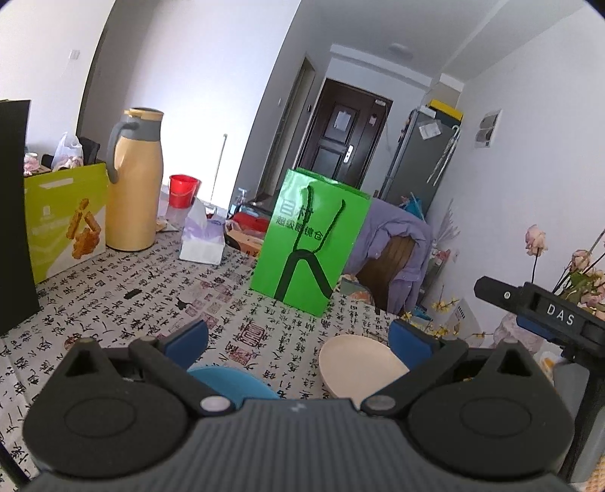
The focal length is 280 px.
| distance from camera to the tissue box at (202, 243) | 634 mm |
| the green paper bag at (318, 217)_width | 173 mm |
| distance camera to the green paper bag at (318, 217) | 557 mm |
